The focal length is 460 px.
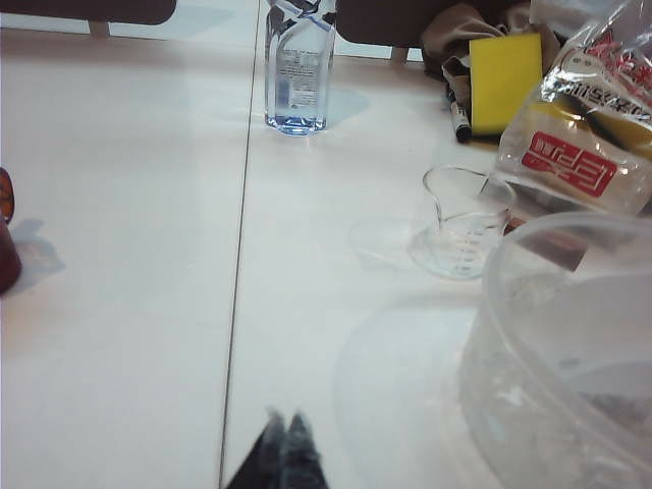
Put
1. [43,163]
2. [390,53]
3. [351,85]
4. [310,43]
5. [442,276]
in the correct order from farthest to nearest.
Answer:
1. [390,53]
2. [351,85]
3. [310,43]
4. [43,163]
5. [442,276]

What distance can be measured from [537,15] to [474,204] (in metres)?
0.25

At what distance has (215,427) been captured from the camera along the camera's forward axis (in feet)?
0.69

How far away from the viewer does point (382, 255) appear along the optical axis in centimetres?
31.9

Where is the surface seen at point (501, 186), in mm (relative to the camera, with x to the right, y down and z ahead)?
(142, -47, 388)

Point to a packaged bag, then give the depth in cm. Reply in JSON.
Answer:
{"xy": [581, 122], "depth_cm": 34.6}

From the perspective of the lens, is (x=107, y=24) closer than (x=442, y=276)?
No

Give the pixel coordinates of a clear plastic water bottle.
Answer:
[299, 66]

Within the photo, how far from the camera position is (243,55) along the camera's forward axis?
2.003 feet

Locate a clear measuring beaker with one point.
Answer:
[466, 219]

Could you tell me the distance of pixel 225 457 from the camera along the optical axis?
20.0 centimetres

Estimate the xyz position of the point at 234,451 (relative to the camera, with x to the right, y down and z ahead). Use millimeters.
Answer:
(-42, 91, 202)

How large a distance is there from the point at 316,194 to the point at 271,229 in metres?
0.06

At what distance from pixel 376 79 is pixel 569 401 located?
19.99 inches

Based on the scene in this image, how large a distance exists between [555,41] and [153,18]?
478mm

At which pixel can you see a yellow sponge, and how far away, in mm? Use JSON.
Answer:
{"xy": [504, 66], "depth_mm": 473}

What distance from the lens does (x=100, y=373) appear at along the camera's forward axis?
22.6cm

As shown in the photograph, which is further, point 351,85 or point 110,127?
point 351,85

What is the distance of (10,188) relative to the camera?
0.27 metres

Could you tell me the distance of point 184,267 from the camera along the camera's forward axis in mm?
289

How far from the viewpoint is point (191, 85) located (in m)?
0.52

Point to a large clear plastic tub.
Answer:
(571, 357)
